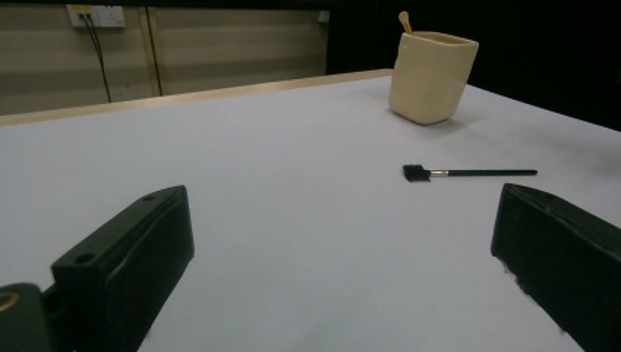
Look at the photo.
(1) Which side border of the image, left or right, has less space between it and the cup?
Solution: right
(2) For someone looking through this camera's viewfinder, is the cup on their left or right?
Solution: right
